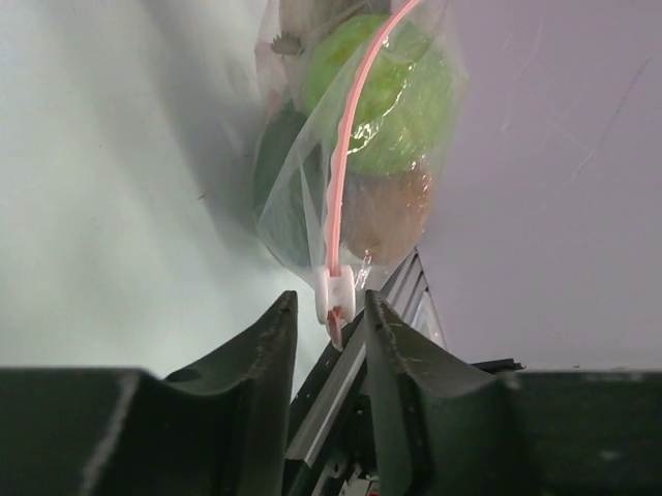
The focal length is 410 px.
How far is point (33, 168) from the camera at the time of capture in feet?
0.586

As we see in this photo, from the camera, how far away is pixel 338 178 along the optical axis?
0.491ft

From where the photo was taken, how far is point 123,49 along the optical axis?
0.231 m

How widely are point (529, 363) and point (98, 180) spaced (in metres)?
0.635

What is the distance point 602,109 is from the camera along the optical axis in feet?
1.473

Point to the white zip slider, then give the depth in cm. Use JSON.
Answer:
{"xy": [335, 290], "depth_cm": 14.4}

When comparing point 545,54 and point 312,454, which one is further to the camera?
point 545,54

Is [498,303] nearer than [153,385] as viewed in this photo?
No

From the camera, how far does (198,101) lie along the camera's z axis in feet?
0.904

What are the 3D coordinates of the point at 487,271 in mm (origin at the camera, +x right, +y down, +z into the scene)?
(224, 29, 590)

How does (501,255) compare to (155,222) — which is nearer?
(155,222)

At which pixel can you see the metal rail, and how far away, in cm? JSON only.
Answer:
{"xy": [403, 300], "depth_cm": 54.4}

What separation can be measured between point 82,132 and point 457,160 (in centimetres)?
44.8

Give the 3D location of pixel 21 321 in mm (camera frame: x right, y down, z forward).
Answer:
(-130, 29, 165)

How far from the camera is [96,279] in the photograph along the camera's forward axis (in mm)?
195

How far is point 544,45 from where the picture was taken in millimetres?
451

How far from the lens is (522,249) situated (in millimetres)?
555

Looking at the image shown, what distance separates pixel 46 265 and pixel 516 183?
20.04 inches

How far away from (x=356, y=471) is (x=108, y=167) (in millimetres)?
300
